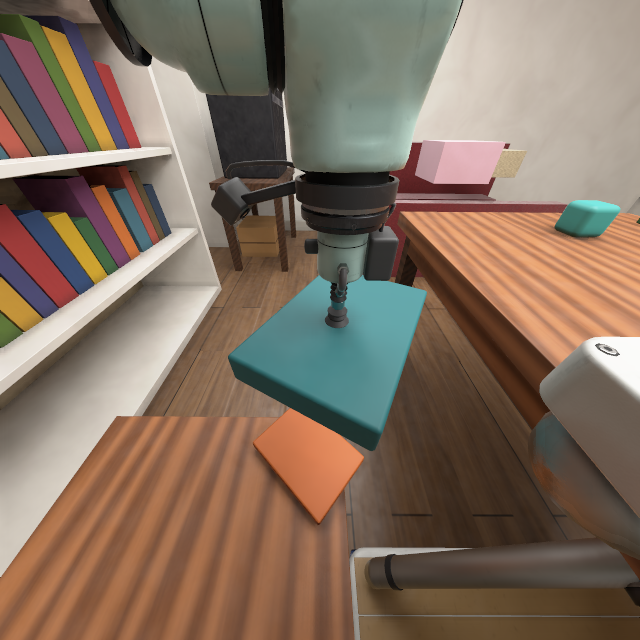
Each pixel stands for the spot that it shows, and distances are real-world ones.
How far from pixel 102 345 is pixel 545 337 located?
1.899m

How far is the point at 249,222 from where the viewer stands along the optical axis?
232.9cm

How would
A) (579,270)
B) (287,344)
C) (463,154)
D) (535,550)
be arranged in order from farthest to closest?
(463,154) > (579,270) > (535,550) > (287,344)

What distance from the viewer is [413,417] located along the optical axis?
41.44 inches

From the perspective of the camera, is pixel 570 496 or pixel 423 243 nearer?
pixel 570 496

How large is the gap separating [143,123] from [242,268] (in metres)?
1.128

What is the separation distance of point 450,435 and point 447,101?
3.091 meters

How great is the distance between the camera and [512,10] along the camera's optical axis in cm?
192.1

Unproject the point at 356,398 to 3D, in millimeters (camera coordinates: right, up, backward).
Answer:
(27, -58, -166)

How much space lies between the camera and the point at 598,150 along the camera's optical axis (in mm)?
2529

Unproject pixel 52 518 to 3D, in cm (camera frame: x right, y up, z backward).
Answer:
(-43.9, -32.6, -37.0)

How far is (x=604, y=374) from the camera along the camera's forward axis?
6.4 cm

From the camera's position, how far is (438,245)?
2.062ft

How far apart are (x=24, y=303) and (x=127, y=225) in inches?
23.09

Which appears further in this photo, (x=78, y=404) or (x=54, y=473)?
(x=78, y=404)

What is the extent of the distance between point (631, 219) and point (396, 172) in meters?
1.941

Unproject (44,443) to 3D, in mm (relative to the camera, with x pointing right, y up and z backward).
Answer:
(-1109, -497, -907)

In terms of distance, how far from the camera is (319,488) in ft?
1.270

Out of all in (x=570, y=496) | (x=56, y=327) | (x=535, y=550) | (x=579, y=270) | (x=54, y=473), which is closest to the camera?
(x=570, y=496)

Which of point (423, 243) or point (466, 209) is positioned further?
point (466, 209)

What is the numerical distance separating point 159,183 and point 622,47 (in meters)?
4.132

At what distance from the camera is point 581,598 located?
55.6 cm

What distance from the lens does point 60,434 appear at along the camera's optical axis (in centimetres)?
93.5
